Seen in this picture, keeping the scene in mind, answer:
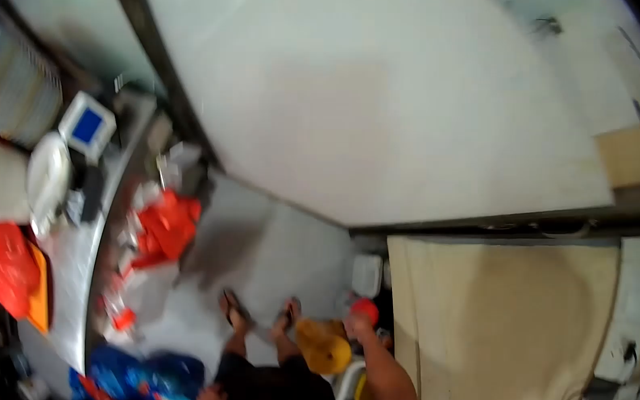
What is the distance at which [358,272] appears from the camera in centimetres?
115.4

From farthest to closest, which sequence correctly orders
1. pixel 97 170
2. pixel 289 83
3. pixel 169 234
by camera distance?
pixel 289 83 → pixel 169 234 → pixel 97 170

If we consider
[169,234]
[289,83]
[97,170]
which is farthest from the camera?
[289,83]

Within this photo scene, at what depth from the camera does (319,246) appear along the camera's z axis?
1374 mm

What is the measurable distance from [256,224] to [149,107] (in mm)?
880

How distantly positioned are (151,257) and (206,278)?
0.65 m

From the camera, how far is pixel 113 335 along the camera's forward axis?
18.96 inches

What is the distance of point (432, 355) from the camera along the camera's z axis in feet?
1.56

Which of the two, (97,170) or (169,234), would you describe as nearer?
(97,170)

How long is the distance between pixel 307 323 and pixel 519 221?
116.3 cm

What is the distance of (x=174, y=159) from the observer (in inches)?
25.53

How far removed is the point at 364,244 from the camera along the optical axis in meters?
1.42

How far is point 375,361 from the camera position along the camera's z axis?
1.553ft

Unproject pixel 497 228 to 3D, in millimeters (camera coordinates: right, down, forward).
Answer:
(386, 54, 434)

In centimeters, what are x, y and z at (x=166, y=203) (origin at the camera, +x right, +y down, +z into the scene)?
(-44.9, 0.2, 62.6)

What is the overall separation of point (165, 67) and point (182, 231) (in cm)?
54.2

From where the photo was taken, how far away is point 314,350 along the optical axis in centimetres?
107.5

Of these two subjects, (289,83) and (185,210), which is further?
(289,83)

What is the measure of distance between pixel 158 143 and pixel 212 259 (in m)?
0.81

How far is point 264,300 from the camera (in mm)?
1207

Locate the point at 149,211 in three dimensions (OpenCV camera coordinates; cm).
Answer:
(-48.9, 2.5, 59.2)

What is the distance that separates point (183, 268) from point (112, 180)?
2.845ft
